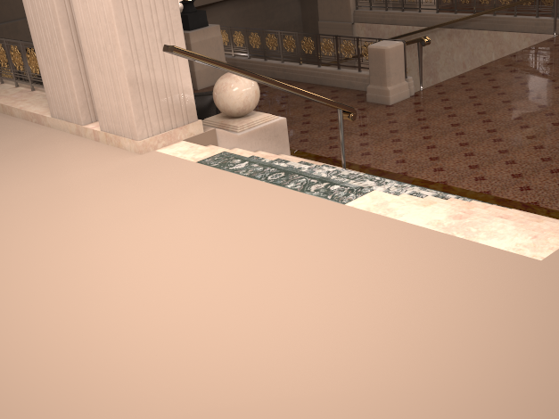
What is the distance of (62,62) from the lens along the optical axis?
7934 mm

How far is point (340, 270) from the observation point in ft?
15.6

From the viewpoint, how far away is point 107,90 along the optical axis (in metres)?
7.46

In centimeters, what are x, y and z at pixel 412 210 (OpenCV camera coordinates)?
(92, 1, 546)

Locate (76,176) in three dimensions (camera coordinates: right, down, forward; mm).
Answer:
(-1808, -286, 6991)

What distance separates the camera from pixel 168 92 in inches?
293

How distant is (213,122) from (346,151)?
1.97 meters

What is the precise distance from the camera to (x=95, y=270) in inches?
203

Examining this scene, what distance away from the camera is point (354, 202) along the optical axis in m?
5.71

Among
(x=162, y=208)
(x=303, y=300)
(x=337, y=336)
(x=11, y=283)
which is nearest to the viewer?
(x=337, y=336)

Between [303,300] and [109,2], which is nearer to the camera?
[303,300]

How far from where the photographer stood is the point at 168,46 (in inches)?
262

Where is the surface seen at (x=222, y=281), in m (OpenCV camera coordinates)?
(-0.35, 0.44, 4.80)

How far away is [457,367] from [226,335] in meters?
1.24

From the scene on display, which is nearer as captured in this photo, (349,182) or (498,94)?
(349,182)

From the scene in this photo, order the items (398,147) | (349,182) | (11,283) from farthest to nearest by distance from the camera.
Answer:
(398,147)
(349,182)
(11,283)

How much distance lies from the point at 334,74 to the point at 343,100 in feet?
2.90

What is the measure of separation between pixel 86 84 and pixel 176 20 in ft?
4.23

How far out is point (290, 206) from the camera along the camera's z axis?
5.78 meters

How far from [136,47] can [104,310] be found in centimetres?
325

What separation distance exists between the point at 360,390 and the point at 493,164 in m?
5.70

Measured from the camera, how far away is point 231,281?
479 cm

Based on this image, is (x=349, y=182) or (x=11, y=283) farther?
(x=349, y=182)
